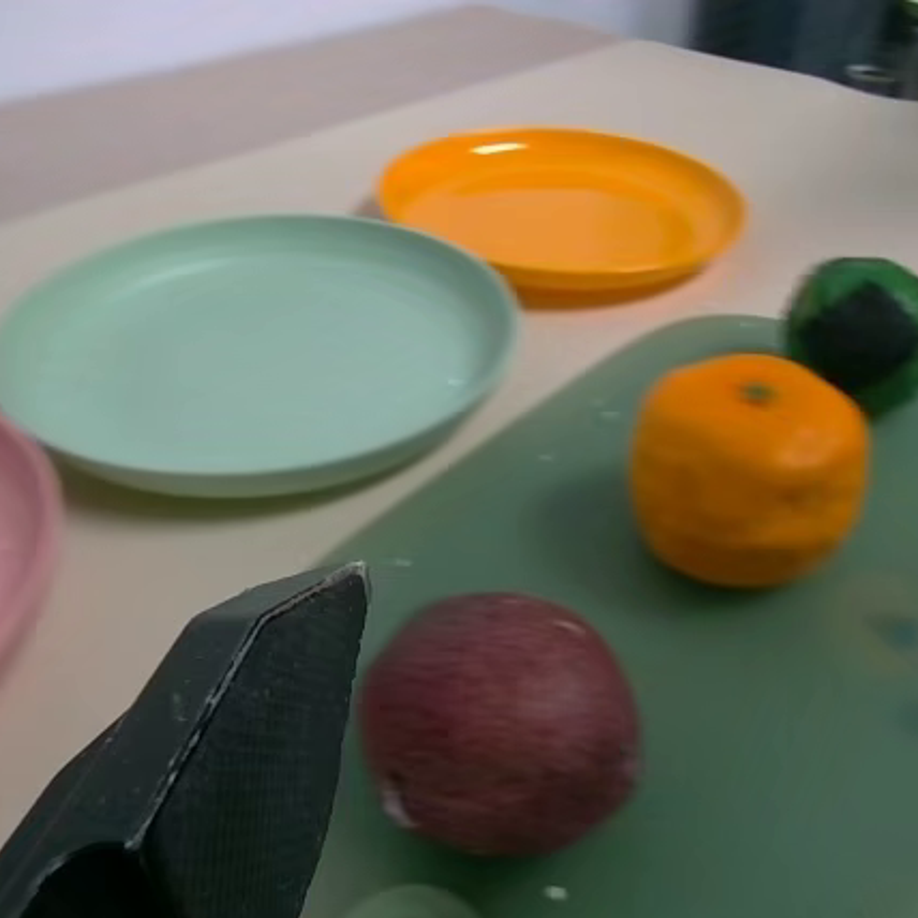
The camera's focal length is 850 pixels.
Question: Not the length, the width: how wide is the fruit at pixel (496, 713)?
1: 0.055 m 2: 0.191 m 3: 0.103 m 4: 0.354 m
Answer: 1: 0.055 m

